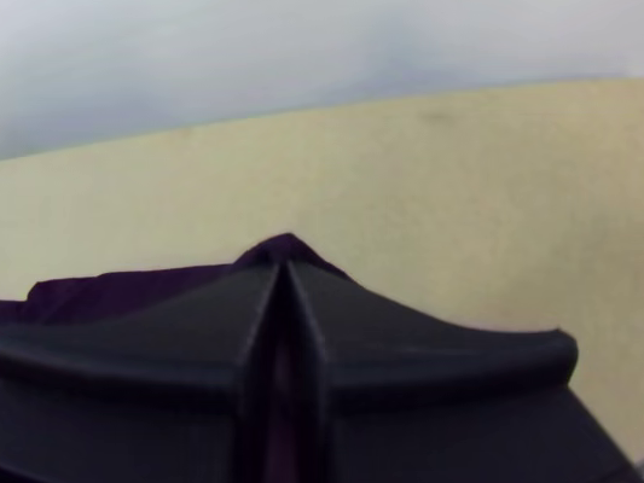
From where the picture was taken, point (132, 248) is about 15 inches away.
Looking through the camera, point (596, 6) is about 15 inches away.
From the viewpoint of this photo, point (410, 283) is 12 inches away.
From the lens, point (128, 41) is about 18 inches away.
In this photo, of point (580, 316) and point (411, 168), the one closer to the camera is point (580, 316).
From the lens, point (255, 215) is about 15 inches away.
As the crow flies, point (411, 168) to point (255, 215) is 6 inches.
The Euclidean distance from point (410, 283) to point (596, 6) measures 17 inches.
